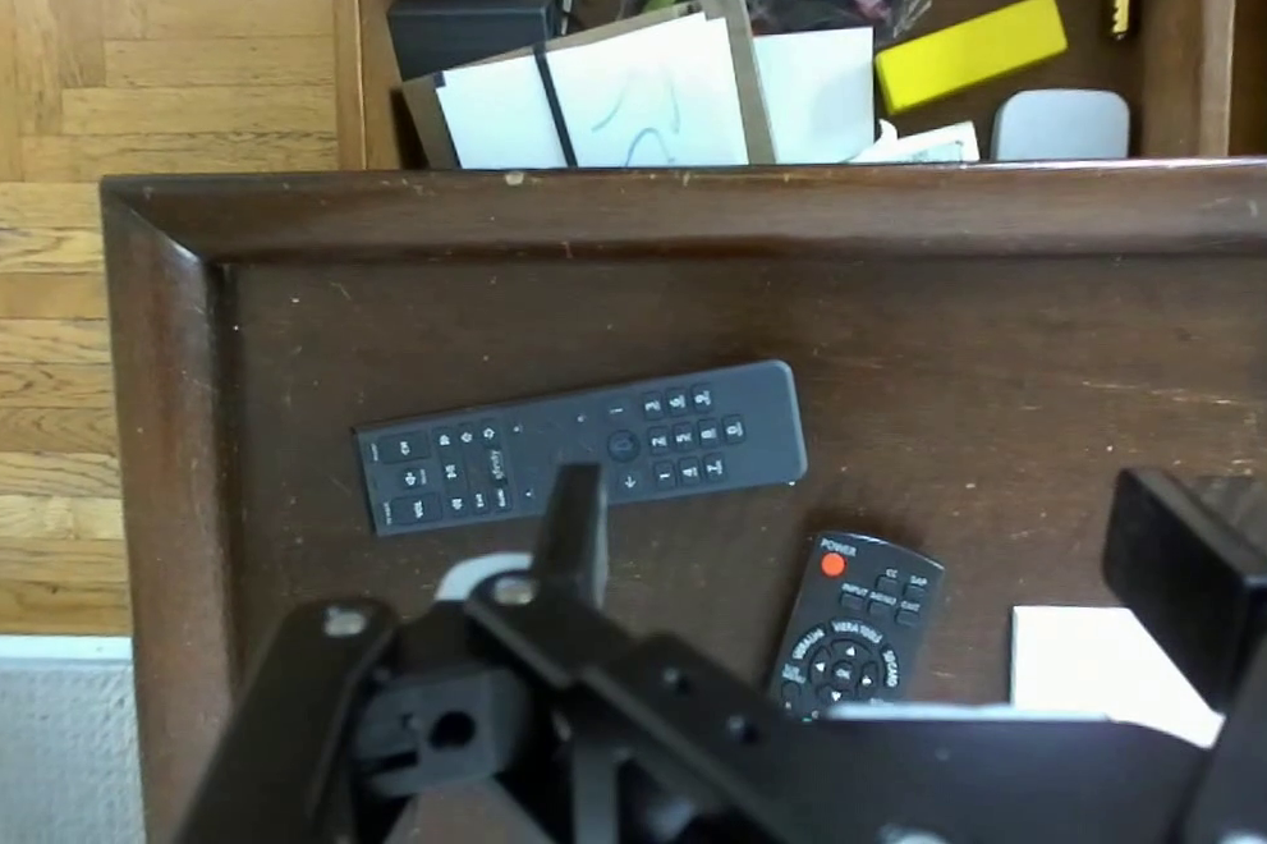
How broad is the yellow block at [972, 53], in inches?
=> 1.2 in
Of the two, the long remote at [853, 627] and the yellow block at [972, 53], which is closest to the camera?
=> the long remote
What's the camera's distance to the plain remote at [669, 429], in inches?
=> 13.7 in
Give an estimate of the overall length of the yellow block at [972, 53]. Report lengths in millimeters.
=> 84 mm
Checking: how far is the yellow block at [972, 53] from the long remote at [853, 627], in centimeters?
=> 26.5 cm
